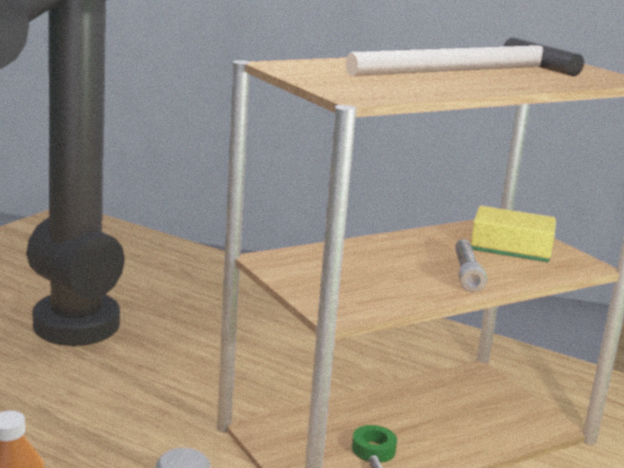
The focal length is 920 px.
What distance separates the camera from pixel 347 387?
1312 mm

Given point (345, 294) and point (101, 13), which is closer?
point (345, 294)

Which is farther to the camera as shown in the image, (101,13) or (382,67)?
(101,13)

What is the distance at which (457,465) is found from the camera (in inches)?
44.91

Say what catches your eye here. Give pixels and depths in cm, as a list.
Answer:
- bottle (10, 460): 84.7 cm
- bolt (469, 268): 104.4 cm
- sponge (514, 234): 115.5 cm

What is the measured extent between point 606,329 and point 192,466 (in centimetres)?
57.3

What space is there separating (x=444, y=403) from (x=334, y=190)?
1.693 ft

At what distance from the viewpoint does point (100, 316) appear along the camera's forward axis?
4.519 ft

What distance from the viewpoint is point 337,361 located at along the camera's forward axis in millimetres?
1380

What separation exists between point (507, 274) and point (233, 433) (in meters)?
0.395

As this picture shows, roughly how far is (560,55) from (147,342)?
72.4cm

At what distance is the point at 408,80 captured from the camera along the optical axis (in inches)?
38.76

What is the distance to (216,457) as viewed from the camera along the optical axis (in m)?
1.129

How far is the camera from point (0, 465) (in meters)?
0.845

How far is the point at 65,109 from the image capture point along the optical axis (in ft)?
4.123

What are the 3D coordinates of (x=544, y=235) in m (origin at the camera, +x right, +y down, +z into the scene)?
(0.286, 0.002, 1.145)

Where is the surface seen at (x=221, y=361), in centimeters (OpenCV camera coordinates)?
(-11.3, 15.9, 114.6)
